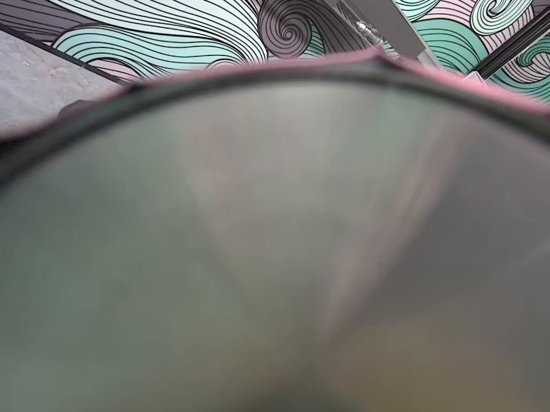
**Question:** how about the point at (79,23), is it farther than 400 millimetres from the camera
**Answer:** Yes

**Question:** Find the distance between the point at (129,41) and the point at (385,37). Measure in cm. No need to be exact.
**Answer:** About 43 centimetres

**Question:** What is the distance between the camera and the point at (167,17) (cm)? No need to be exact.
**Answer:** About 58 centimetres

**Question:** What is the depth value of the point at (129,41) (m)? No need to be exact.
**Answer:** About 0.60 metres

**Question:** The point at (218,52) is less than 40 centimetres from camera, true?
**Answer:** No

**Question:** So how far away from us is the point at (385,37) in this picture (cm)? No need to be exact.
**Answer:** About 50 centimetres

